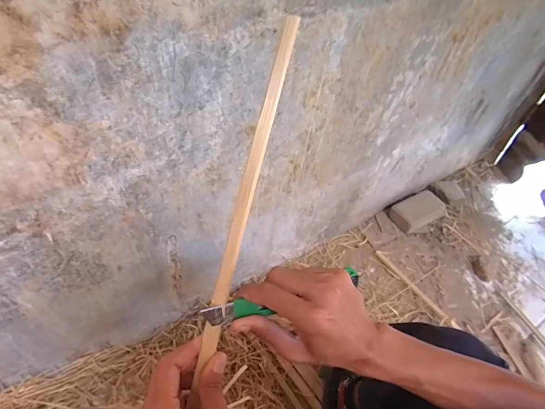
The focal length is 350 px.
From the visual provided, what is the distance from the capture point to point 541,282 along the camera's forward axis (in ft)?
3.912

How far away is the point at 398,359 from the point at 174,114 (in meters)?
0.447

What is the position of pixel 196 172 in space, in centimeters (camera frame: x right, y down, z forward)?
(-14.0, -5.9, 64.7)

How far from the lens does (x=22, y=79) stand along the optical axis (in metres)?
0.394

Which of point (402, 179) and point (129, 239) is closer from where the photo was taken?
point (129, 239)

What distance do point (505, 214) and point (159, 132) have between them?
1.406 m

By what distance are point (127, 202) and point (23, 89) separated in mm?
240

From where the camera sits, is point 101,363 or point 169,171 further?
point 101,363

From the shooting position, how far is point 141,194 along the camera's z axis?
605 mm

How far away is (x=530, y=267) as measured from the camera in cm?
123.0

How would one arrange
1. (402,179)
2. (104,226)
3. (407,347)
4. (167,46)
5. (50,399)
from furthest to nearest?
(402,179)
(50,399)
(104,226)
(167,46)
(407,347)

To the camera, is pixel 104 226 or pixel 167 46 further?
pixel 104 226

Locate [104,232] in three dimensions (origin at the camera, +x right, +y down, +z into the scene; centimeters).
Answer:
(-29.6, 4.9, 61.4)

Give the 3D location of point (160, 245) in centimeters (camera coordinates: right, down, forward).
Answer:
(-23.3, 8.5, 72.4)

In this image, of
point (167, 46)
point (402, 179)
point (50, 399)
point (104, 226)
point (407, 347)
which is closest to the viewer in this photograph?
point (407, 347)

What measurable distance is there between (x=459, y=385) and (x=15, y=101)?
584 millimetres

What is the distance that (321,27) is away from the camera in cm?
58.4

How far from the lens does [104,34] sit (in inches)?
16.21

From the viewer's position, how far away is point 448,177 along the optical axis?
1.515 meters

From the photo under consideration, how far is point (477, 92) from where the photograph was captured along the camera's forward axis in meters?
1.139

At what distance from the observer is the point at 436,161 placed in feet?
4.356

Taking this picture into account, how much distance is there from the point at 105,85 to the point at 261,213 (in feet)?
1.577

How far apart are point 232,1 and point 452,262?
3.672 feet
